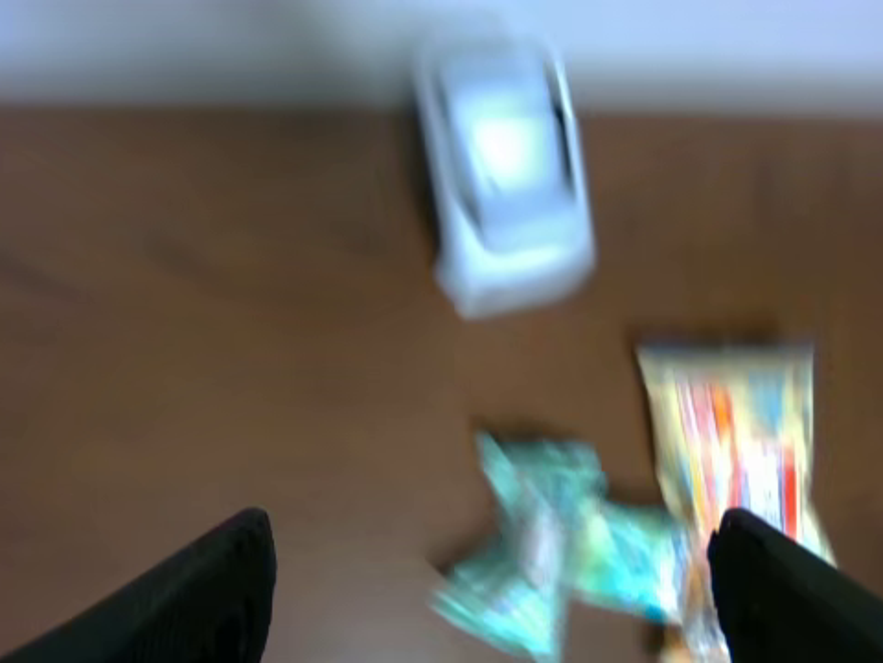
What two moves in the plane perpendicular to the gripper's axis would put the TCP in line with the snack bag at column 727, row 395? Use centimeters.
right: 15.3 centimeters; down: 13.1 centimeters
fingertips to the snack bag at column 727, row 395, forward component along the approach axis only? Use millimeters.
255 millimeters
